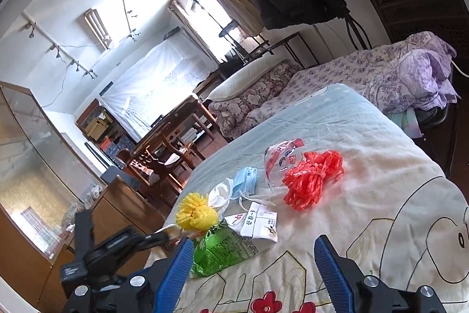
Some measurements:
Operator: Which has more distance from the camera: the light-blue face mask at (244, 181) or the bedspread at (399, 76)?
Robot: the bedspread
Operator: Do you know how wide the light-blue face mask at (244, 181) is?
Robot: 0.032m
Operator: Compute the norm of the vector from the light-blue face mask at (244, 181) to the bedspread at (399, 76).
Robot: 0.555m
